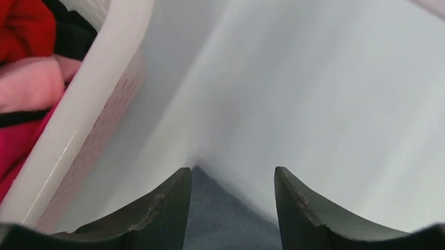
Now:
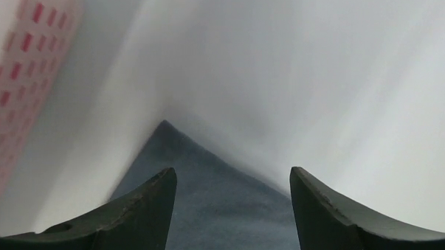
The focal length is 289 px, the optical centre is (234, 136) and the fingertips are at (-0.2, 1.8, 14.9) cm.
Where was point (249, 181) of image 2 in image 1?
[267, 225]
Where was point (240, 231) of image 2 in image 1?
out of view
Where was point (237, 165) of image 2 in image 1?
[258, 210]
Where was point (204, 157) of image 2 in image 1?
[228, 199]
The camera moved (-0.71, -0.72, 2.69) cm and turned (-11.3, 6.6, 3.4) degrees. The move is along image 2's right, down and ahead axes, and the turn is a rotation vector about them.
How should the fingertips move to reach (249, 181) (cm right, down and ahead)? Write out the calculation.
Match in image 1: (267, 225)
Lens distortion: small
Without the rotation = (267, 225) rotated by (11.3, -6.6, -3.4) degrees = (236, 164)
Disparity in y = 164 − 181 = -17 px
Pixels from centre = 164 − 136 = 28 px
Depth = (focal length × move down − pixels from centre × move ahead) / disparity = (289 × (-0.72) − 28 × 2.69) / (-17) = (-208.08 − 75.32) / (-17) = -283.4 / (-17) = 16.7 cm
Right of the camera = (x − centre x) × depth / focal length = (249 − 234) × 16.7 / 289 = 0.9 cm
Down from the camera = (y − centre y) × depth / focal length = (181 − 136) × 16.7 / 289 = 2.6 cm
From the fingertips = (right, down, depth) − fingertips = (0.9, 2.6, 16.7) − (-0.2, 1.8, 14.9) = (1.1, 0.8, 1.8) cm
Is that point where the fingertips would close? no
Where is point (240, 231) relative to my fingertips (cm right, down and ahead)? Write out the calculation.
Match in image 1: out of view, so can't triangulate
Depth ≈ 17.4 cm
Right of the camera = (x − centre x) × depth / focal length = (240 − 234) × 17.4 / 289 = 0.4 cm
Down from the camera = (y − centre y) × depth / focal length = (231 − 136) × 17.4 / 289 = 5.7 cm
From the fingertips = (right, down, depth) − fingertips = (0.4, 5.7, 17.4) − (-0.2, 1.8, 14.9) = (0.6, 3.9, 2.5) cm
Is that point where the fingertips would close? no
